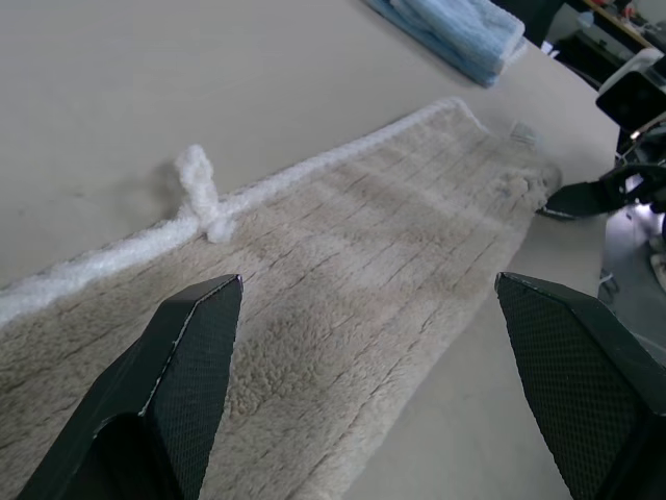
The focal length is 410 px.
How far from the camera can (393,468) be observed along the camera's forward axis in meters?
0.135

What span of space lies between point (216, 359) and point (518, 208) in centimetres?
25.5

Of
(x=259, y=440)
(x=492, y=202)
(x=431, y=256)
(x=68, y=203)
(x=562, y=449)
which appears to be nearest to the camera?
(x=562, y=449)

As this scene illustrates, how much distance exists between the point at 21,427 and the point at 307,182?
14.2 cm

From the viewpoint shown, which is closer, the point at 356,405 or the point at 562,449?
the point at 562,449

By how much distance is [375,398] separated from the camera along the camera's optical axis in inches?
5.70

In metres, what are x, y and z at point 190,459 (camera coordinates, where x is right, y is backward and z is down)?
(-0.024, -0.068, 0.035)

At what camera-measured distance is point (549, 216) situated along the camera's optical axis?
297 millimetres

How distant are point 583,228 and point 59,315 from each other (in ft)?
1.119

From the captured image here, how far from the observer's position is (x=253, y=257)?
0.158 m

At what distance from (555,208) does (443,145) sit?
93 mm

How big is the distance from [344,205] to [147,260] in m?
0.096

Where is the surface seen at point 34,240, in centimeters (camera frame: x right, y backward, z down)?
(-9.9, -13.4, -0.5)

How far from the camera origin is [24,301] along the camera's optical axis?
11.8 centimetres

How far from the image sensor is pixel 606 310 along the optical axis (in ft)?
0.238

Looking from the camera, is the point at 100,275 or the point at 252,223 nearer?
the point at 100,275

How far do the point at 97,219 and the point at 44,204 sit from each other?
18 mm

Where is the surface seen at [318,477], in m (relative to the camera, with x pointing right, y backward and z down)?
(-0.004, -0.122, 0.067)

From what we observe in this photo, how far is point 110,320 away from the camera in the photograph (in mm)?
122

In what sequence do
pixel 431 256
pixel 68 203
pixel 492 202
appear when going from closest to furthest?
pixel 68 203, pixel 431 256, pixel 492 202

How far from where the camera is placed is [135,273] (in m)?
0.136

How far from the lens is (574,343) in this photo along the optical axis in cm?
7.1

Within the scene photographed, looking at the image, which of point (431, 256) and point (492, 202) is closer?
point (431, 256)
